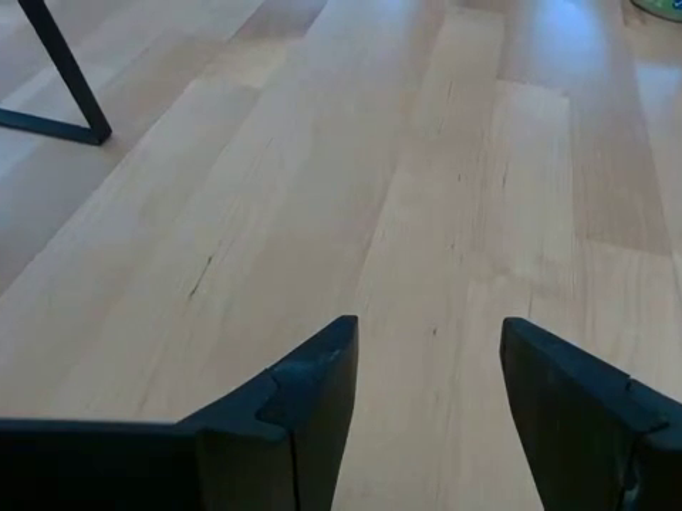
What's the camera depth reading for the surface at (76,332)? Approximately 18.4 cm
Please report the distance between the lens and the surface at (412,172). Approximately 23.8 cm
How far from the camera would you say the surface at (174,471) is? Approximately 3.6 cm
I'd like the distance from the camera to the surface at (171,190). Approximately 23.1 cm
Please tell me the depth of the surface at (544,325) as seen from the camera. Approximately 18.1 cm
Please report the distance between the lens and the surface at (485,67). Approximately 30.0 cm
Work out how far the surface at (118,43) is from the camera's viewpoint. Approximately 31.8 cm
